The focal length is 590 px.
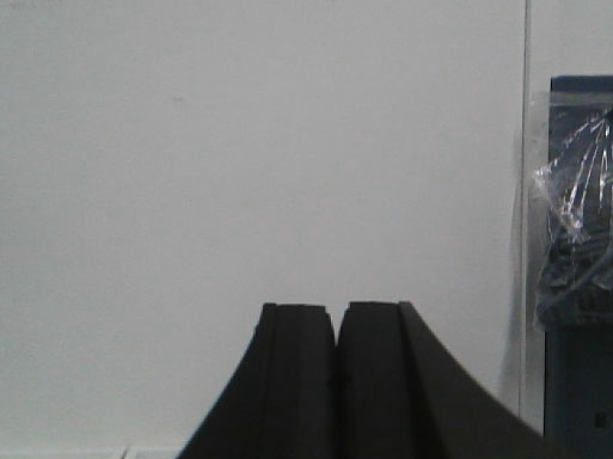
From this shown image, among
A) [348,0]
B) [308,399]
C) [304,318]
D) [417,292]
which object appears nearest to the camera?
[308,399]

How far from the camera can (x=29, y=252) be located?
0.720 m

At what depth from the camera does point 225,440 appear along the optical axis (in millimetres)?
77

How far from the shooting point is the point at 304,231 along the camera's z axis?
2.334 feet

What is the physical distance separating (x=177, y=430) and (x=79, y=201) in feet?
0.990

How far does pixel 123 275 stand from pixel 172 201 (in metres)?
0.106

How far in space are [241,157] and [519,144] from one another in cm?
33.1

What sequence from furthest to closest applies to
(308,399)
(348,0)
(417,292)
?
(417,292) → (348,0) → (308,399)

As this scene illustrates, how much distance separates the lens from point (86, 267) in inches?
28.41

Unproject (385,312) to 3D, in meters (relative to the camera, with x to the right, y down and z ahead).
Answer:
(0.014, 0.015, 0.107)

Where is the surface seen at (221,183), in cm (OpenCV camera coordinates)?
(-10.1, -5.5, 70.5)

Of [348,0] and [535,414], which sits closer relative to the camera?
[348,0]

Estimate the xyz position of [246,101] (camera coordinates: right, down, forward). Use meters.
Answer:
(-0.071, -0.151, 0.691)

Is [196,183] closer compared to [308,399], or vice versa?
[308,399]

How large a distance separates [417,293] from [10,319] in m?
0.486

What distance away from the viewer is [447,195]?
2.305ft

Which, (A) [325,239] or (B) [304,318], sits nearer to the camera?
(B) [304,318]

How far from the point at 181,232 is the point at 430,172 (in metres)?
0.306

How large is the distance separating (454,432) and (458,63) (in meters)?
0.664

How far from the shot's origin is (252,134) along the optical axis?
69.6cm

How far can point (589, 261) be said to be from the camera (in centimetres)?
61.7

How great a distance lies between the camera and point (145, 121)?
2.282 feet

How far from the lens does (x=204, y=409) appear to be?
2.504 feet
